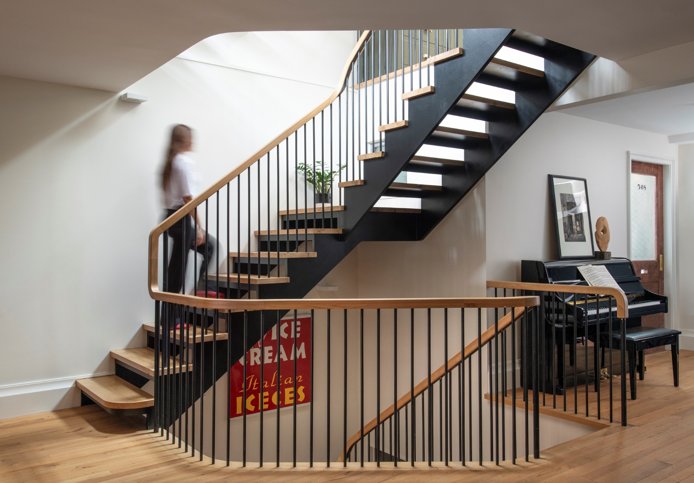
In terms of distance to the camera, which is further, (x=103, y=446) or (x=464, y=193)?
(x=464, y=193)

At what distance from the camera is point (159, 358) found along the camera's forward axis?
3.85 m

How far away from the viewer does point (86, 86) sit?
425cm

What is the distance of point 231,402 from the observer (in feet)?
17.1

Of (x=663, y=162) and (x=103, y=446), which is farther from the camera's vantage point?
(x=663, y=162)

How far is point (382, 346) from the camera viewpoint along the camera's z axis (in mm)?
5750

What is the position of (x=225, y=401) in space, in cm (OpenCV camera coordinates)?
(-118, 155, 509)

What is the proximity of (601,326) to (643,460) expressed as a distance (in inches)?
73.5

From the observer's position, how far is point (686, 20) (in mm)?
2961

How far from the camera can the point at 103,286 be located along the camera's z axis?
4391 mm

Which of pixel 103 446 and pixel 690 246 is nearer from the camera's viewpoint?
pixel 103 446

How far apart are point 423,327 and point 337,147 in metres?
2.11

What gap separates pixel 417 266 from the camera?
5.43 m

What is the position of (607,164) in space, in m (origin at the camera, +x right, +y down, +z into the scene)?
(2.90, -0.86, 5.84)

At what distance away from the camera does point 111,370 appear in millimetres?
4402

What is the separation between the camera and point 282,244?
466 centimetres

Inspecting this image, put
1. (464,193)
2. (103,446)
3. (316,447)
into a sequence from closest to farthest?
(103,446) < (464,193) < (316,447)

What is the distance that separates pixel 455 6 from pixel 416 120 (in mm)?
1247

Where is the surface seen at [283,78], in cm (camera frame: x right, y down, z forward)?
(-66, -170, 546)

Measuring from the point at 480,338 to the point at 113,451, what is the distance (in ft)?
7.41

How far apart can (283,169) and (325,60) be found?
4.54 ft

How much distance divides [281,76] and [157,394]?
339 centimetres

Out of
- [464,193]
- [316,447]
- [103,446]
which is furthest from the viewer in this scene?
[316,447]
